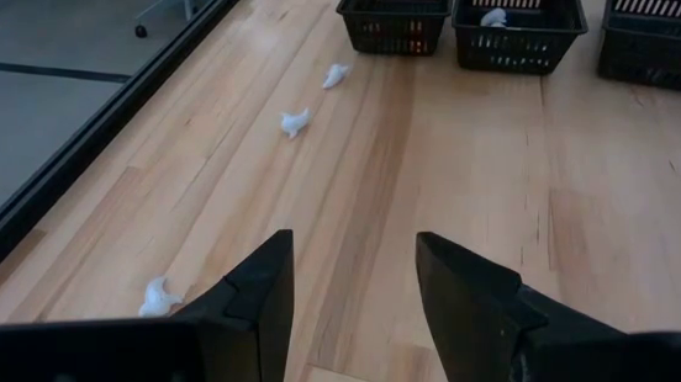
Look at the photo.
1. Camera-to-bench @ (469, 169) range in m? Tell me briefly.
Estimated at 0.31 m.
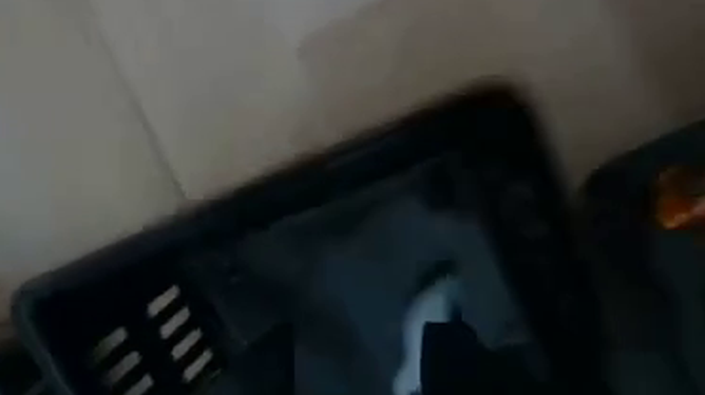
2. Camera-to-black tray @ (249, 280) range in m? Tell me briefly.
Estimated at 0.17 m.
